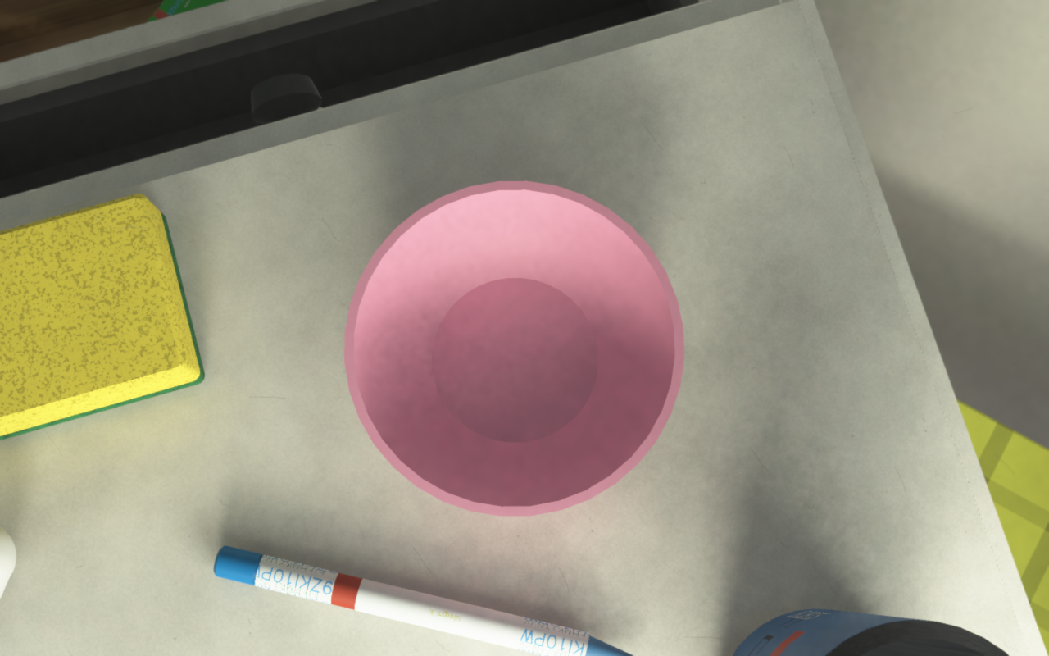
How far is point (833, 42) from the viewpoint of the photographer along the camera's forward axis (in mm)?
904

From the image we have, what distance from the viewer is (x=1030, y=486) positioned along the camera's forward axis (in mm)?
893

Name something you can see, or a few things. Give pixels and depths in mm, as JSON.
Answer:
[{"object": "bowl", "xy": [514, 348], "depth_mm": 448}]

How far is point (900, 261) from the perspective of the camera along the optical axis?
45.7 cm

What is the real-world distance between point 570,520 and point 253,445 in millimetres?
109

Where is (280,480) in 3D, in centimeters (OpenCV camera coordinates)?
(-8.1, 5.1, 44.4)

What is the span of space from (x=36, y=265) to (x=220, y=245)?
0.198 feet

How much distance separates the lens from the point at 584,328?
0.45 meters

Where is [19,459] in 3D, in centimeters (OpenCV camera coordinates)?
(-16.8, 4.4, 44.6)

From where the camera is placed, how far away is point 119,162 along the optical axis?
25.50 inches

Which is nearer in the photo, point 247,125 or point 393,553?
point 393,553

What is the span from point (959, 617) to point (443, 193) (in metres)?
0.22

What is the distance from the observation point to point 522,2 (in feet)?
2.04

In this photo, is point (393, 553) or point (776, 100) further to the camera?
point (776, 100)

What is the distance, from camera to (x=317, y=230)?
460mm

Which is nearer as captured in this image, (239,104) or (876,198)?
(876,198)

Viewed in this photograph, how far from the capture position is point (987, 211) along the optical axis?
101.9 cm

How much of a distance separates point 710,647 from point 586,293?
0.12 metres
